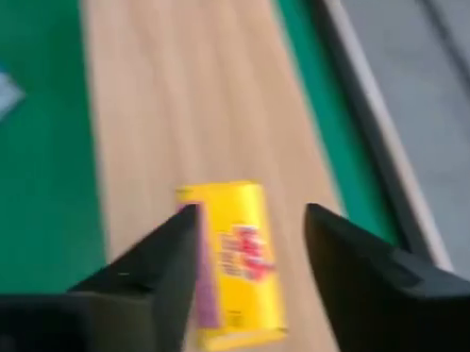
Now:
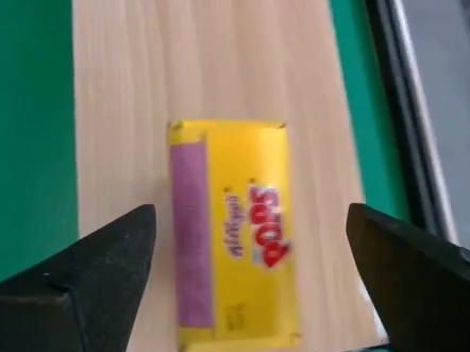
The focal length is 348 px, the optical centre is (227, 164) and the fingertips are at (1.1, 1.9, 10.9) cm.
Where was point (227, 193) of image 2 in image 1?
[221, 232]
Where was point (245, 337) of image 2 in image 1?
[243, 332]
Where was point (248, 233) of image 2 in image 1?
[239, 259]
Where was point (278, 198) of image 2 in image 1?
[258, 233]
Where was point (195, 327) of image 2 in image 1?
[209, 328]
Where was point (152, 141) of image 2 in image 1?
[164, 204]
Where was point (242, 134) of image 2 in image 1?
[229, 191]
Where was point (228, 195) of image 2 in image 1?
[222, 233]
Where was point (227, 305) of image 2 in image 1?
[229, 310]
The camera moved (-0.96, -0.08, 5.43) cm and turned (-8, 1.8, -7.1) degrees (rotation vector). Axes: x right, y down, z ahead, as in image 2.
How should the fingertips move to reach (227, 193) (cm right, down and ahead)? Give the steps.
Same point in image 1: (221, 232)
Lens distortion: small
Corrected for the turn = (221, 232) rotated by (8, -1.8, 7.1) degrees = (205, 181)
Disparity in x = 205 − 227 = -22 px
Pixels from centre = 205 − 227 = -22 px
Depth = (focal length × move right − pixels from centre × move ahead) ÷ disparity = (348 × (-0.96) − (-22) × 5.43) ÷ (-22) = (-334.08 − (-119.46)) ÷ (-22) = -214.62 ÷ (-22) = 9.8 cm
Right of the camera = (x − centre x) × depth ÷ focal length = (227 − 227) × 9.8 ÷ 348 = 0.0 cm
Down from the camera = (y − centre y) × depth ÷ focal length = (193 − 164) × 9.8 ÷ 348 = 0.8 cm
From the fingertips = (right, down, depth) − fingertips = (0.0, 0.8, 9.8) − (1.1, 1.9, 10.9) = (-1.1, -1.1, -1.1) cm
Between the fingers? maybe
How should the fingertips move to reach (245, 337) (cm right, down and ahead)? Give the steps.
Same point in image 1: (243, 332)
Lens distortion: small
Corrected for the turn = (243, 332) rotated by (8, -1.8, 7.1) degrees = (215, 276)
Disparity in y = 276 − 337 = -61 px
Pixels from centre = 276 − 164 = 112 px
Depth = (focal length × move down − pixels from centre × move ahead) ÷ disparity = (348 × (-0.08) − 112 × 5.43) ÷ (-61) = (-27.84 − 608.16) ÷ (-61) = -636 ÷ (-61) = 10.4 cm
Right of the camera = (x − centre x) × depth ÷ focal length = (245 − 227) × 10.4 ÷ 348 = 0.5 cm
Down from the camera = (y − centre y) × depth ÷ focal length = (337 − 164) × 10.4 ÷ 348 = 5.2 cm
From the fingertips = (right, down, depth) − fingertips = (0.5, 5.2, 10.4) − (1.1, 1.9, 10.9) = (-0.6, 3.3, -0.5) cm
Between the fingers? no
